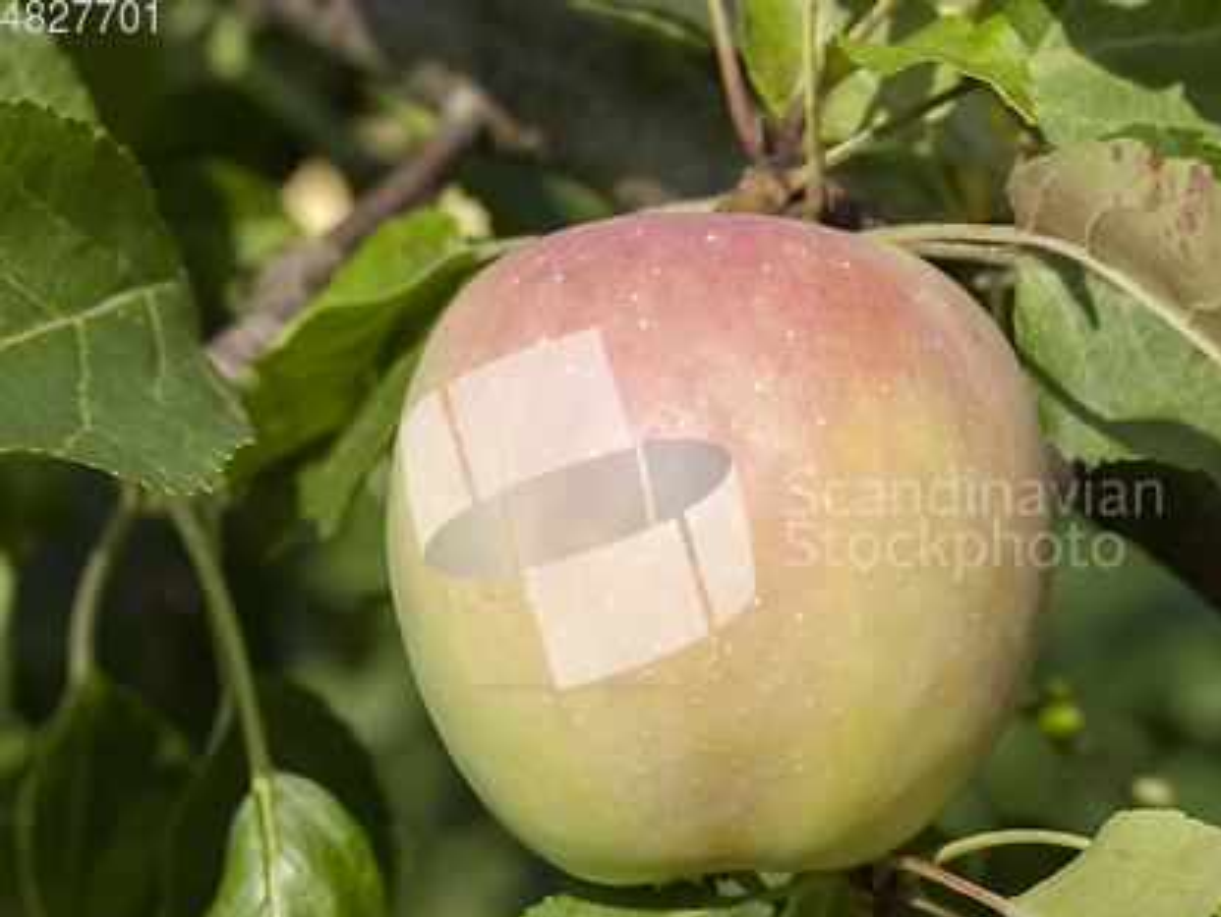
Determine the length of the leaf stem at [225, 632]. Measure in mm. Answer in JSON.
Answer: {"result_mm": 40}
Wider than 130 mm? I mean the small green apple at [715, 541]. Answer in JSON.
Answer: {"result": false}
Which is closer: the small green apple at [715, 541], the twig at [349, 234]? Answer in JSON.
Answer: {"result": "small green apple"}
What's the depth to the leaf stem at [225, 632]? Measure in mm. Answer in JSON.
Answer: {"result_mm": 266}
